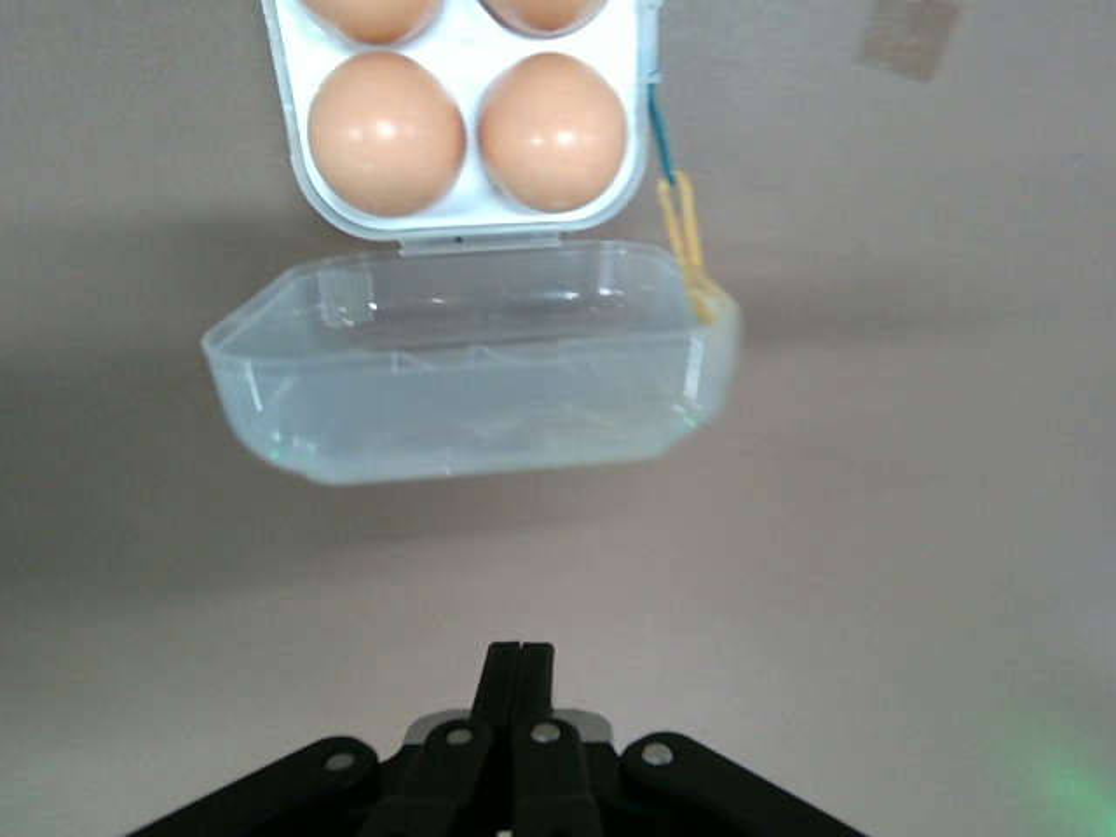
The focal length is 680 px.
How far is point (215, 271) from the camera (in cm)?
23.4
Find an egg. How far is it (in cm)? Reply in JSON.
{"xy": [386, 126], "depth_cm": 17.5}
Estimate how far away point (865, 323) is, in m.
0.268
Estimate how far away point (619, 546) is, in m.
0.302
